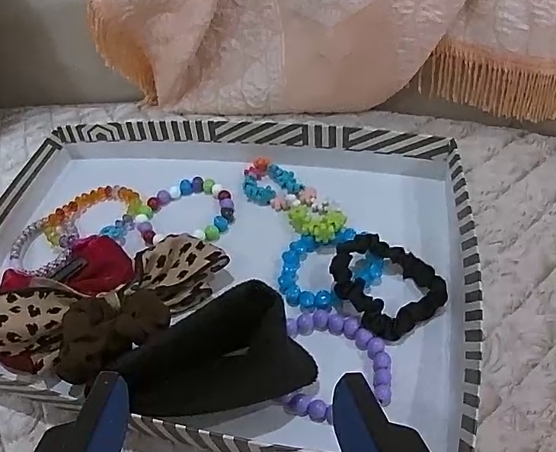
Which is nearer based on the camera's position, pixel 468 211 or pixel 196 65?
pixel 468 211

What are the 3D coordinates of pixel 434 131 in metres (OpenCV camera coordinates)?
(0.137, -0.083, 0.388)

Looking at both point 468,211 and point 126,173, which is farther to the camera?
point 126,173

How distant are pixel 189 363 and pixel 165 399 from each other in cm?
2.0

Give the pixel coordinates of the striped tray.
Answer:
(468, 274)

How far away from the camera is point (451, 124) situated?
0.393 meters

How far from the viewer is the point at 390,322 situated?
24.9 cm

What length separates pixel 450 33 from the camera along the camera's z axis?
1.093 feet

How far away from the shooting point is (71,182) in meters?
0.374

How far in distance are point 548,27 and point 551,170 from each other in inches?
4.59

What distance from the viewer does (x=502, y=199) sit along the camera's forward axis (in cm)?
32.4

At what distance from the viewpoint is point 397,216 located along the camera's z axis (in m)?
0.316

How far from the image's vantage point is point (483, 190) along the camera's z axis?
0.331 metres

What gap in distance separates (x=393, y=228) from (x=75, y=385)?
8.64 inches

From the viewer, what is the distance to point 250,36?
396mm

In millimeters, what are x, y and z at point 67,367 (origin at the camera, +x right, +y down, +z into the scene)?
(-105, 70, 211)

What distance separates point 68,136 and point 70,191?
0.178 ft

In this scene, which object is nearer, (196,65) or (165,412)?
(165,412)
